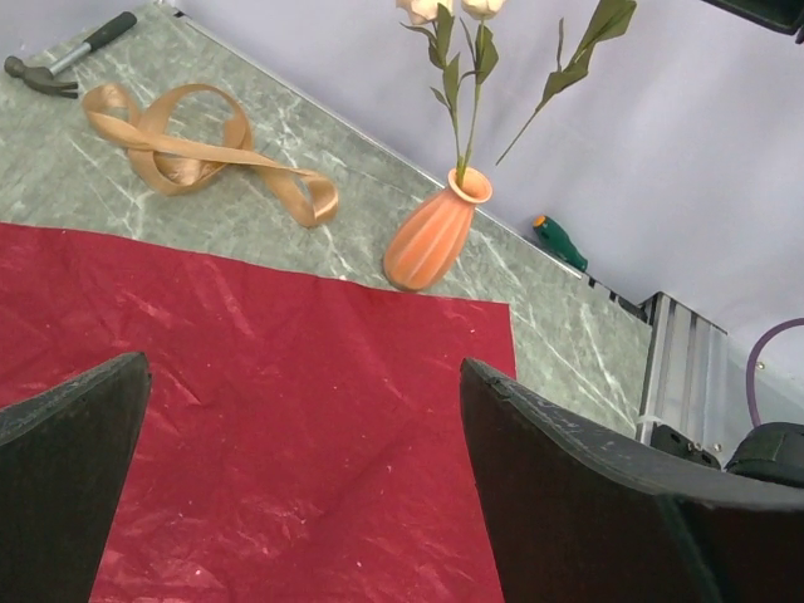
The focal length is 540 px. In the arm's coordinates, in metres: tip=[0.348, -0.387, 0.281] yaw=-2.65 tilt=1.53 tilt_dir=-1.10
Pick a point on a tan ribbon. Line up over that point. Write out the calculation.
Tan ribbon: pixel (179, 163)
Spot straight below the gripper: (199, 561)
Gap right in the picture ≈ -0.069 m
Gap up in the picture ≈ 0.327 m
Picture right, in the arm's axes = (cos(yaw), sin(yaw)) = (cos(-2.65), sin(-2.65)) = (-0.882, -0.472)
Picture up, in the arm's axes = (-sin(yaw), cos(yaw)) = (0.472, -0.882)
Move = gap right × picture right + gap up × picture up = -0.069 × (-0.882, -0.472) + 0.327 × (0.472, -0.882) = (0.215, -0.256) m
Goal = tip + move = (0.348, -0.387) + (0.215, -0.256) = (0.563, -0.643) m
Distance to move = √(0.215² + (-0.256)²) = 0.334 m
Lined up before moving (within 0.02 m)? 0.334 ≥ 0.02, so no
